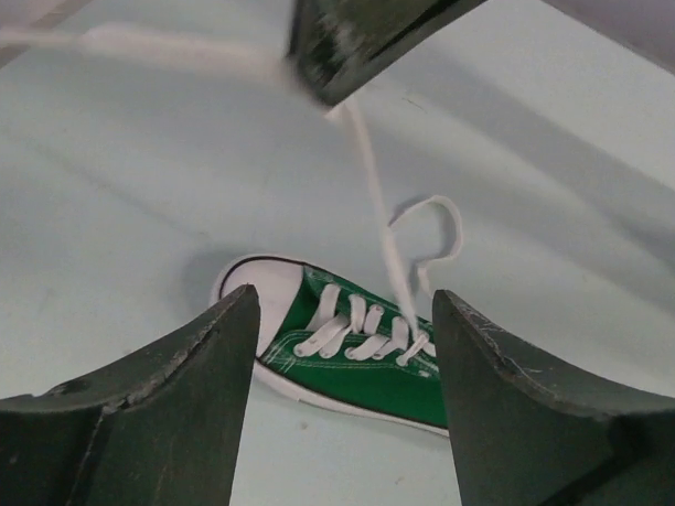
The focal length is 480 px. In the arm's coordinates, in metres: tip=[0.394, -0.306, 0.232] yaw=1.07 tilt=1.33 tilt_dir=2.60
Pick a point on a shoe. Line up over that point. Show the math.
Shoe: pixel (340, 362)
Where the gripper would land: (300, 388)
Offset right in the image ≈ 0.025 m
Offset up in the image ≈ 0.016 m
Image right, in the arm's axes = (cos(yaw), sin(yaw)) = (cos(1.07), sin(1.07)) = (0.480, 0.877)
Image up, in the arm's axes = (-sin(yaw), cos(yaw)) = (-0.877, 0.480)
Move = offset right × image right + offset up × image up = 0.025 × (0.480, 0.877) + 0.016 × (-0.877, 0.480) = (-0.002, 0.030) m
New position = tip + move = (0.394, -0.306) + (-0.002, 0.030) = (0.392, -0.276) m
Length of the move = √((-0.002)² + 0.030²) = 0.030 m
Already lined up (within 0.02 m)? 0.030 ≥ 0.02, so no
